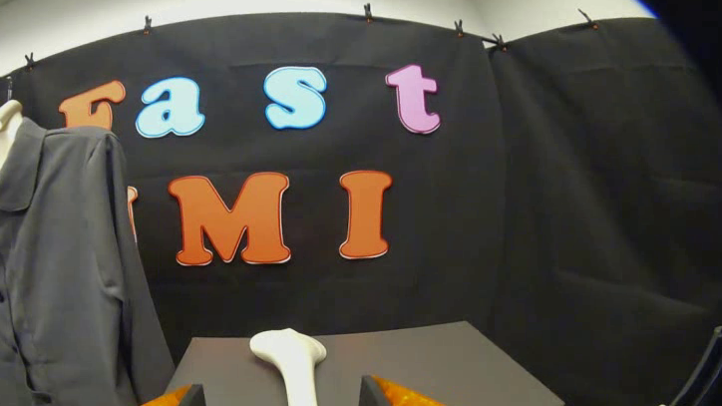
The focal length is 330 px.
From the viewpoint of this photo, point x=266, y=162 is 103.5 cm away.
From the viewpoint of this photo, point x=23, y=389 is 21.6 cm away.
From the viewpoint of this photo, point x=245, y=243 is 103.4 cm away.
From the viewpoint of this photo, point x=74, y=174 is 29.9 cm away.
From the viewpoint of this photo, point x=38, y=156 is 27.3 cm away.
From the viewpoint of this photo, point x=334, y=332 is 113.9 cm away.
